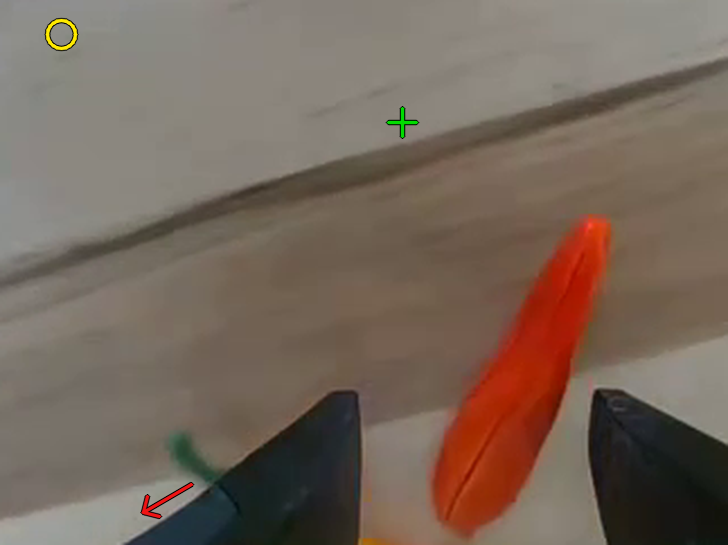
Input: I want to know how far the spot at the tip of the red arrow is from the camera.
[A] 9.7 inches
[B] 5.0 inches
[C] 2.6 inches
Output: B
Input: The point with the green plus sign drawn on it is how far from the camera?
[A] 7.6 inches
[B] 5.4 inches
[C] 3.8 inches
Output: C
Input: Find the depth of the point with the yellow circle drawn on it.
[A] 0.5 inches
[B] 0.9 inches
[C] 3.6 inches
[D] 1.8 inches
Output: C
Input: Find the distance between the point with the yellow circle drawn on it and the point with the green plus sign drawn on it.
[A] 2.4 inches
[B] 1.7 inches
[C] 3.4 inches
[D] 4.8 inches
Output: B
